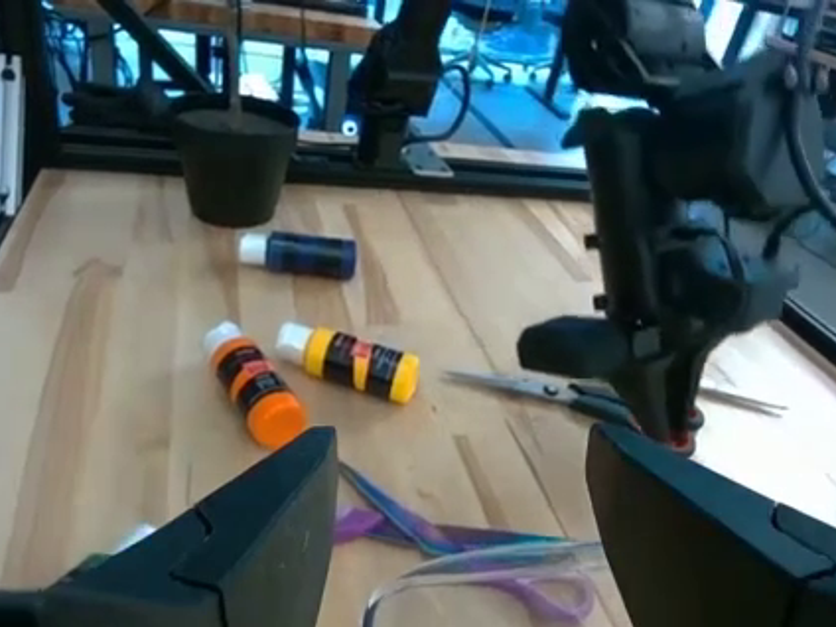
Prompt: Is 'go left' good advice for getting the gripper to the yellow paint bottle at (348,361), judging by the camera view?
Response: Yes.

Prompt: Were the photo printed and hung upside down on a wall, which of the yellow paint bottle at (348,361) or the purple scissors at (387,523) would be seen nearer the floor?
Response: The yellow paint bottle.

